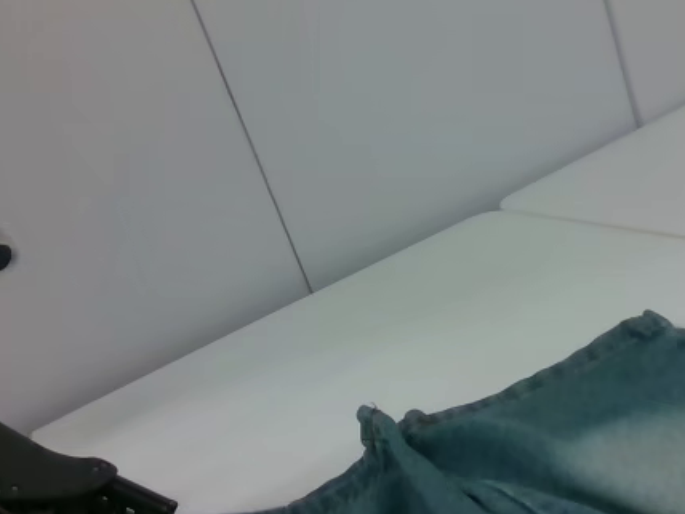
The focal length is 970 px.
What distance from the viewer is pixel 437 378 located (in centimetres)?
62.1

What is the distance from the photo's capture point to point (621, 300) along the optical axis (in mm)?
631

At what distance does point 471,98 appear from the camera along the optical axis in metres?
0.932

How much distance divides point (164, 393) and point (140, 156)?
204 millimetres

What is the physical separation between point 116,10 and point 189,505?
0.426 metres

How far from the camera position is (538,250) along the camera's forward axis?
772 mm

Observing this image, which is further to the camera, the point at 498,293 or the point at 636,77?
the point at 636,77

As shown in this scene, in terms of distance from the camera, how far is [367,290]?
837 millimetres

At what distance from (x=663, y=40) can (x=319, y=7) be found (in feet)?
1.224

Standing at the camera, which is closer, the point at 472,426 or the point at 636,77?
the point at 472,426

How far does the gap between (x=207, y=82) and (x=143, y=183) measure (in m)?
0.103

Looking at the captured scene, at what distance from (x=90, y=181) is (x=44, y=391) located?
0.598 ft

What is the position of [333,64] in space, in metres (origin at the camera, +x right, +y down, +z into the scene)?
(-0.008, -0.174, 0.880)

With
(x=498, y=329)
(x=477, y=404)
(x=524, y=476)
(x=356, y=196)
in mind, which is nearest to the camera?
(x=524, y=476)

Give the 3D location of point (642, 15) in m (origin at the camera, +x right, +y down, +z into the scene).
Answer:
(0.304, -0.245, 0.981)

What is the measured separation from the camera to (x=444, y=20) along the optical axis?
0.909 m

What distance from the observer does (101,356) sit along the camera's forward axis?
0.848 meters

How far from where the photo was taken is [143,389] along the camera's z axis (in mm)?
807

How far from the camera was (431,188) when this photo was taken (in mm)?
934

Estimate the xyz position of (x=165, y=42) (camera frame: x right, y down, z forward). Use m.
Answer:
(-0.148, -0.180, 0.826)

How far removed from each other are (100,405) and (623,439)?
48.1 cm

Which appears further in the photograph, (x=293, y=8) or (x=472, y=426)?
(x=293, y=8)

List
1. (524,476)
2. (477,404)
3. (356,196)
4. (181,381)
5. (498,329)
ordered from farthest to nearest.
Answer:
1. (356,196)
2. (181,381)
3. (498,329)
4. (477,404)
5. (524,476)
